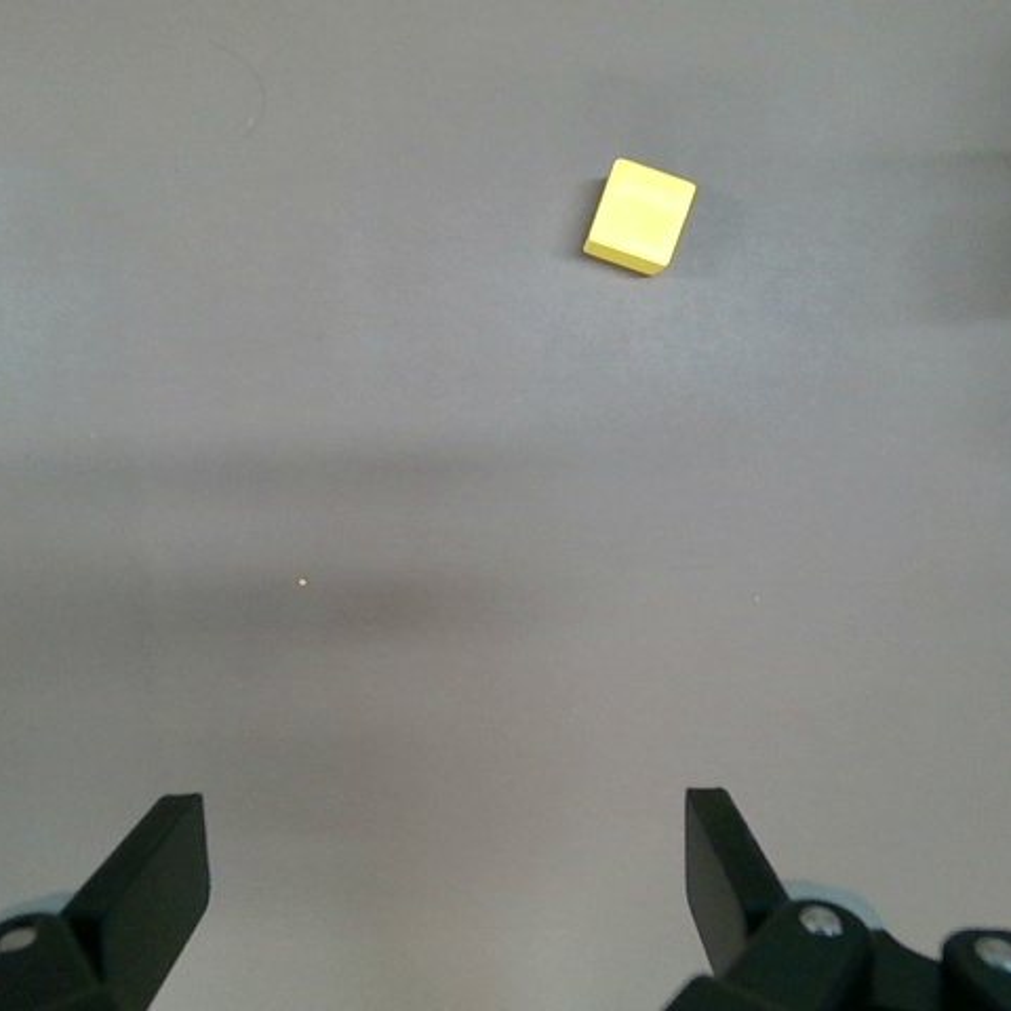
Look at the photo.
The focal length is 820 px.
The yellow block width in cm? 5 cm
